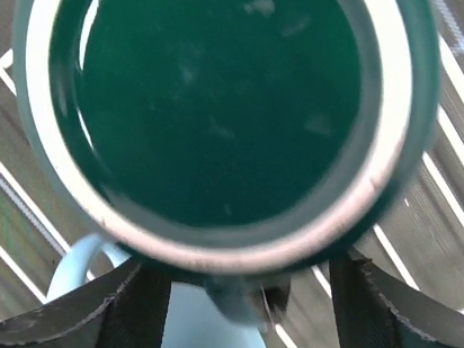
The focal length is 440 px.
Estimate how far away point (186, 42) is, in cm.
9.4
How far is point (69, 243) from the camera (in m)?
0.224
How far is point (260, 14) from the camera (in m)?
0.091
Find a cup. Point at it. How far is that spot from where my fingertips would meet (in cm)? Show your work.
Where the fingertips would meet: pixel (250, 249), depth: about 14.9 cm
Cup: pixel (228, 86), depth: about 9.6 cm
Ahead = object depth - fingertip depth = 9.6 - 14.9 = -5.3 cm
Right of the fingertips: about -0.4 cm
Down from the fingertips: about -4.2 cm
Straight-line distance = sqrt(ahead^2 + right^2 + down^2) = sqrt((-5.3)^2 + (-0.4)^2 + (-4.2)^2) = 6.8 cm
